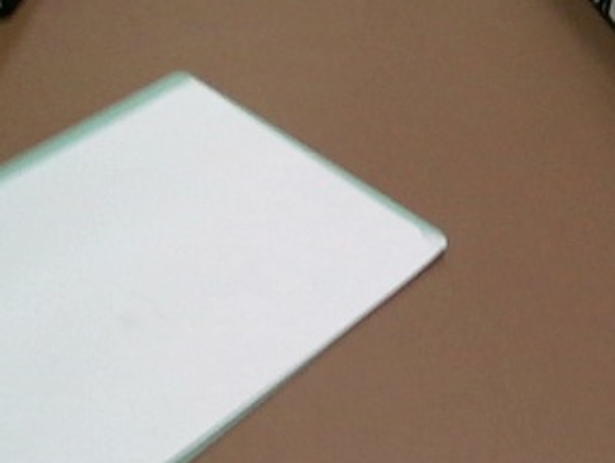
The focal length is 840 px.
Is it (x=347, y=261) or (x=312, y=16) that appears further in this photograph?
(x=312, y=16)

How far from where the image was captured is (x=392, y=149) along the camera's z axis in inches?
19.23

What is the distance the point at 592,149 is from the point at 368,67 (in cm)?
15.3

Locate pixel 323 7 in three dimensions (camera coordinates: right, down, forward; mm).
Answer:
(13, -153, 602)

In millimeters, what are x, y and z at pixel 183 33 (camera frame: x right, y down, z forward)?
(-81, -130, 585)

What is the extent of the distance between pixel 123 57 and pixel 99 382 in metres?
0.261

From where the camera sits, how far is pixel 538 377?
0.368 metres

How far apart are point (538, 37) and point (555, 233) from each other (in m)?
0.189

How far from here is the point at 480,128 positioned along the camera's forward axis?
499 millimetres

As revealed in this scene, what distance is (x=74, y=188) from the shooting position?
47.3cm

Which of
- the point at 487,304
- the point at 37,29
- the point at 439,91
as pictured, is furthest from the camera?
the point at 37,29

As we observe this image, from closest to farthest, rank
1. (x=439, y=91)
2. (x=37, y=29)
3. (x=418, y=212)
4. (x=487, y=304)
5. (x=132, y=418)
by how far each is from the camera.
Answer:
(x=132, y=418), (x=487, y=304), (x=418, y=212), (x=439, y=91), (x=37, y=29)

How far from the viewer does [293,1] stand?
0.610 m

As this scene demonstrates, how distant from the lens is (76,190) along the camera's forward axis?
0.473 m

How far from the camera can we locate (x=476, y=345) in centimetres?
38.2

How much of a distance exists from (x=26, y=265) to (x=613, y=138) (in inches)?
13.14

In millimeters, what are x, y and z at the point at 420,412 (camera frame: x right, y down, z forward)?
(50, 80, 358)

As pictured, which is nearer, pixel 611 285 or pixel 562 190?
pixel 611 285

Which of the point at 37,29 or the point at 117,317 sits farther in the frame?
the point at 37,29

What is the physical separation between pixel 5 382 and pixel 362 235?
18.5 cm

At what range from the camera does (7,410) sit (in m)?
0.367

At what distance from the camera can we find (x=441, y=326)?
1.286ft

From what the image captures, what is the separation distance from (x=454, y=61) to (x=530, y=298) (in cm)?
20.5
